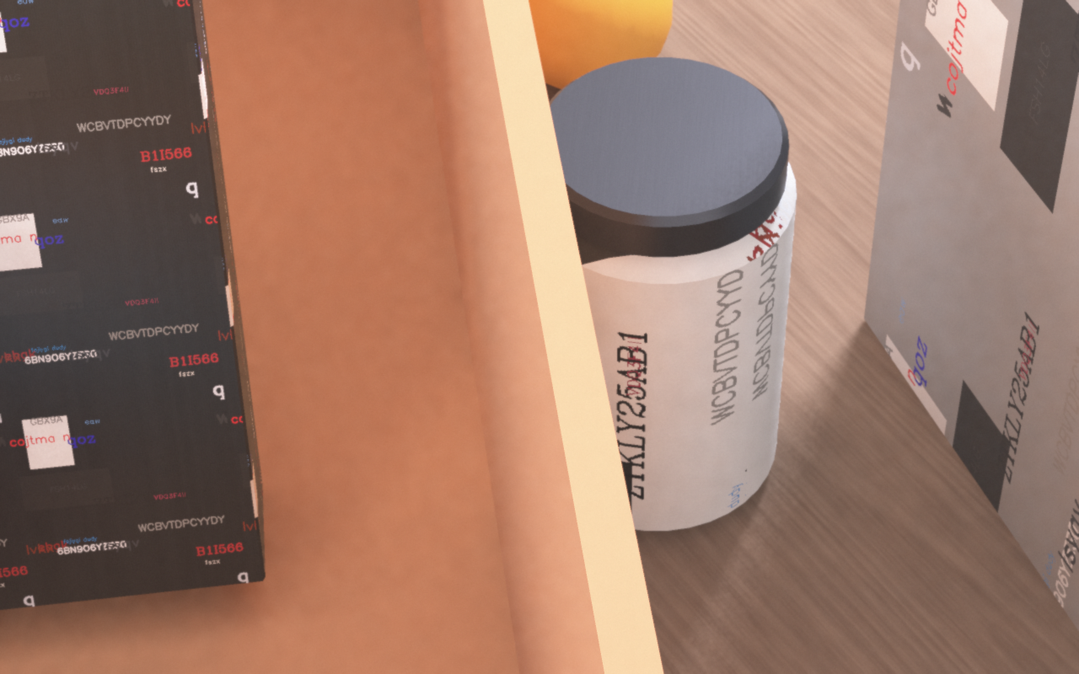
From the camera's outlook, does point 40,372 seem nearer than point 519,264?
No

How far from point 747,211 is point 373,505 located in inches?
6.39

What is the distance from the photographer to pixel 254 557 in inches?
27.38

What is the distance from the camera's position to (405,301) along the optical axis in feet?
2.628

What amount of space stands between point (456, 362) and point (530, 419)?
0.235 meters

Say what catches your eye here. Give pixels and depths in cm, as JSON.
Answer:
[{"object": "jar", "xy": [683, 274], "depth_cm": 65.5}]

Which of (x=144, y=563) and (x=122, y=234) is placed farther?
(x=144, y=563)

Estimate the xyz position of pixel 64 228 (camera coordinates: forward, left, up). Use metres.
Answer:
(0.644, 0.124, 0.028)

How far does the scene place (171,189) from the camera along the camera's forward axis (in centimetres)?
64.3

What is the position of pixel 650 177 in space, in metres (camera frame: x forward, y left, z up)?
(0.654, -0.029, 0.042)

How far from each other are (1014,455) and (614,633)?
306mm

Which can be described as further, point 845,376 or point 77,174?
point 845,376

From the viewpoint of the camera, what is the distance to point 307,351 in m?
0.786

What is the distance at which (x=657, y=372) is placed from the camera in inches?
26.75

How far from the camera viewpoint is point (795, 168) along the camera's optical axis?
0.847m

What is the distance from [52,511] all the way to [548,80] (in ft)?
0.866

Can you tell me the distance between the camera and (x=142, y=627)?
2.331ft

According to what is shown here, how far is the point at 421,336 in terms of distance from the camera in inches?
31.10
